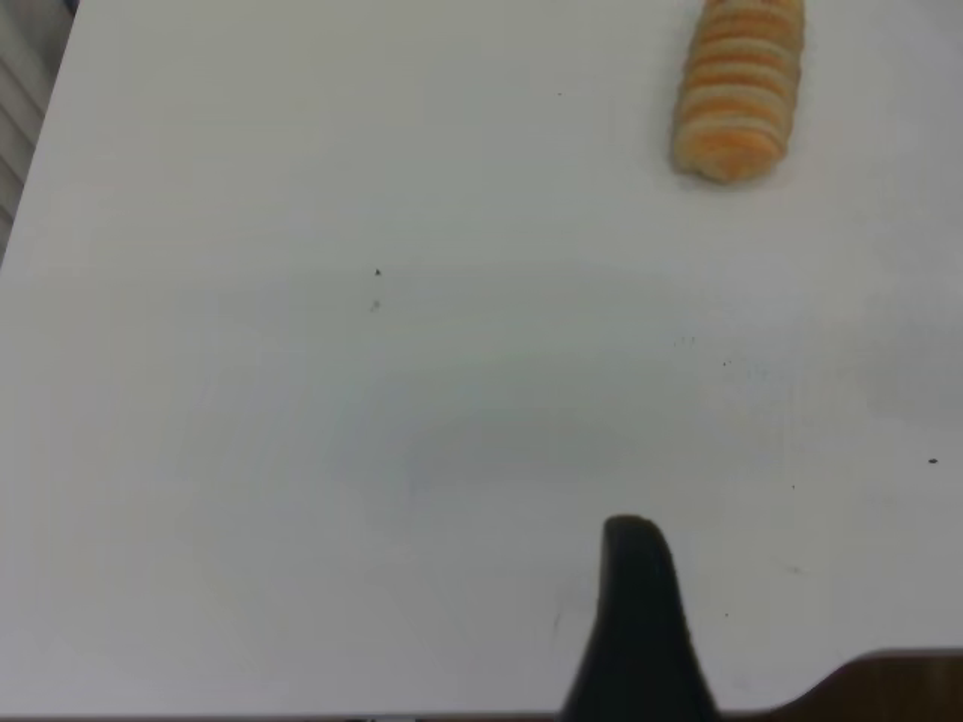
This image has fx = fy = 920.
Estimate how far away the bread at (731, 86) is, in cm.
50.8
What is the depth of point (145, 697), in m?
0.408
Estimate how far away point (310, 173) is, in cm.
53.8
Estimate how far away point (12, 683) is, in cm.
41.2
